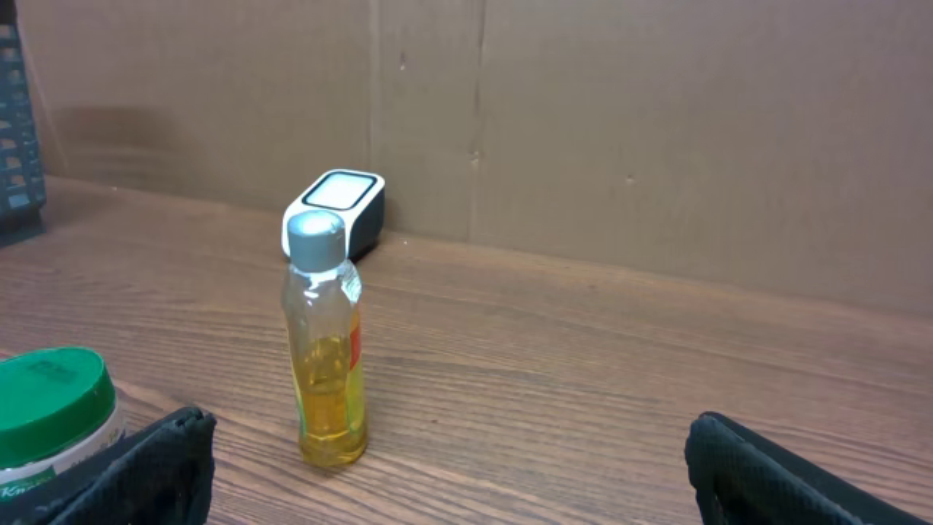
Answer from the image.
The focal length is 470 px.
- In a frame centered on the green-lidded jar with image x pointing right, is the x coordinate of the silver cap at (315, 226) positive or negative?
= positive
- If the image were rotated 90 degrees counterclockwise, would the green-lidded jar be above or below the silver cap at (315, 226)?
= below
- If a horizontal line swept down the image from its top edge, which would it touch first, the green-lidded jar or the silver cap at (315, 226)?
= the silver cap
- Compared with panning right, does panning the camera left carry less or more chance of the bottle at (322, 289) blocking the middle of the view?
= more
